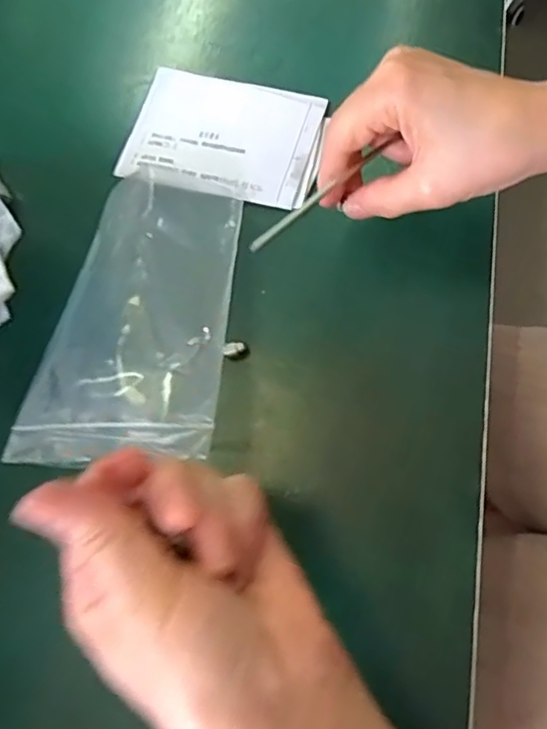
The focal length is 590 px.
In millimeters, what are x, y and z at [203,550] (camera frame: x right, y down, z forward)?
(-17, 58, 216)

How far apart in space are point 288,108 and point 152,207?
0.329 feet

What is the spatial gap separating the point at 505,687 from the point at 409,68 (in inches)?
14.75

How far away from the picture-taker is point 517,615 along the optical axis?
409 millimetres

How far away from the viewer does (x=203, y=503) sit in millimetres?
221

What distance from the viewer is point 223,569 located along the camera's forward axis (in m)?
0.215

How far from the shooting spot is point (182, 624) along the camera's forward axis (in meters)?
0.204

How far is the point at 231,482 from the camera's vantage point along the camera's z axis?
0.775ft

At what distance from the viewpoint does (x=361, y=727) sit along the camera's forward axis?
0.704 ft

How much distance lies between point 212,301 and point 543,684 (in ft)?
1.031

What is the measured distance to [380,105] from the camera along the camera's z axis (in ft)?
0.752

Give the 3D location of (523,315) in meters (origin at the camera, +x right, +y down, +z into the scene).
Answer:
(0.514, -0.097, 1.109)

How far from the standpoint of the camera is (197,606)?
0.208 metres

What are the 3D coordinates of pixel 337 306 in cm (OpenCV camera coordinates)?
(4.3, -3.6, 34.9)

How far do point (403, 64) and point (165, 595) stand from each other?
206 mm

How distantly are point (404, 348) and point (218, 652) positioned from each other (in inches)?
7.70

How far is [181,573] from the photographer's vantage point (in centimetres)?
21.2
